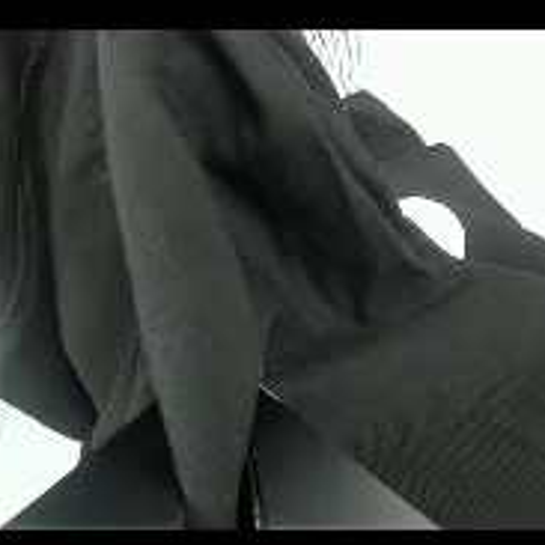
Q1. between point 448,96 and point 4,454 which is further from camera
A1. Point 448,96

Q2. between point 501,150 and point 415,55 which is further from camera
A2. Point 415,55

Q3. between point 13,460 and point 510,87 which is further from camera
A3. Point 510,87

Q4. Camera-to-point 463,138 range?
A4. About 461 mm

